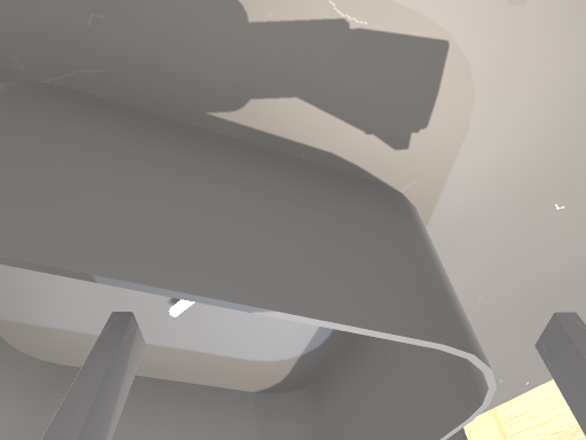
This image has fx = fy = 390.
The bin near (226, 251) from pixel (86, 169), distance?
roughly 0.047 m
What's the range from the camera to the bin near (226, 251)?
roughly 0.104 m
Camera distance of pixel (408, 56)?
roughly 0.135 m
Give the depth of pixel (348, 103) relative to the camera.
roughly 0.145 m
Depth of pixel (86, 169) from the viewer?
roughly 0.109 m
